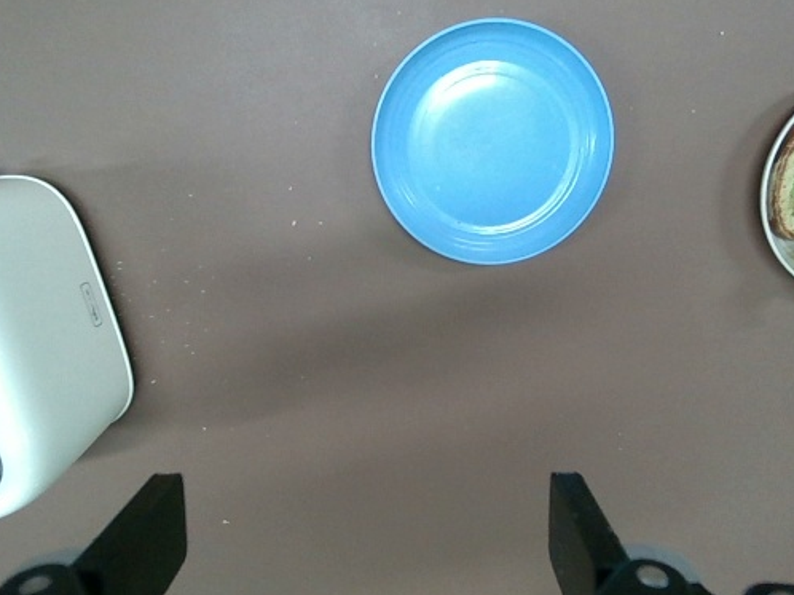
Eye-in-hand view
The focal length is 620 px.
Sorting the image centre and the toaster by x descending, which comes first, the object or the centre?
the centre

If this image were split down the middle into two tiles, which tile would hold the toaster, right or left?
left

